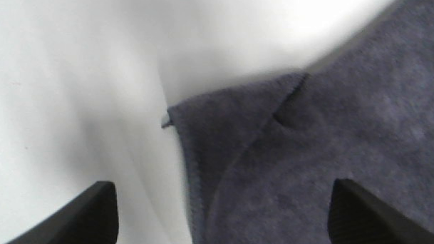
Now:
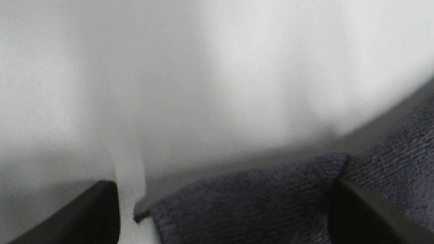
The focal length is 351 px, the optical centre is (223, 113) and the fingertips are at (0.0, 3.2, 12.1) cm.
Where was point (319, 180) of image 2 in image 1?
[282, 87]
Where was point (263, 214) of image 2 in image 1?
[242, 110]
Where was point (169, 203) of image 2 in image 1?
[180, 107]
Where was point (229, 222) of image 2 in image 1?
[219, 116]
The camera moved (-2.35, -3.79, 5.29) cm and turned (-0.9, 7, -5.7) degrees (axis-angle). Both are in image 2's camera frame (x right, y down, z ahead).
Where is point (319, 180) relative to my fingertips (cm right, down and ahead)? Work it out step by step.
In image 1: (282, 87)
Lens distortion: small
Corrected for the turn = (282, 87) rotated by (0.9, -7, 5.7) degrees = (241, 86)
Disparity in y = 86 - 180 = -94 px
Pixels from centre = 86 - 113 = -27 px
Depth = (focal length · move down - pixels from centre · move ahead) / disparity = (351 · (-3.79) - (-27) · 5.29) / (-94) = (-1330.29 - (-142.83)) / (-94) = -1187.46 / (-94) = 12.6 cm
Right of the camera = (x - centre x) · depth / focal length = (319 - 223) · 12.6 / 351 = 3.4 cm
Down from the camera = (y - centre y) · depth / focal length = (180 - 113) · 12.6 / 351 = 2.4 cm
From the fingertips = (right, down, depth) - fingertips = (3.4, 2.4, 12.6) - (0.0, 3.2, 12.1) = (3.4, -0.8, 0.5) cm
Would the fingertips close on that exact spot? maybe
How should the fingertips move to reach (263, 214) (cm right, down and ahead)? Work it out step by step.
In image 1: (242, 110)
Lens distortion: small
Corrected for the turn = (242, 110) rotated by (0.9, -7, 5.7) degrees = (200, 104)
Disparity in y = 104 - 214 = -110 px
Pixels from centre = 104 - 113 = -9 px
Depth = (focal length · move down - pixels from centre · move ahead) / disparity = (351 · (-3.79) - (-9) · 5.29) / (-110) = (-1330.29 - (-47.61)) / (-110) = -1282.68 / (-110) = 11.7 cm
Right of the camera = (x - centre x) · depth / focal length = (263 - 223) · 11.7 / 351 = 1.3 cm
Down from the camera = (y - centre y) · depth / focal length = (214 - 113) · 11.7 / 351 = 3.4 cm
From the fingertips = (right, down, depth) - fingertips = (1.3, 3.4, 11.7) - (0.0, 3.2, 12.1) = (1.3, 0.2, -0.4) cm
Would the fingertips close on that exact spot? yes
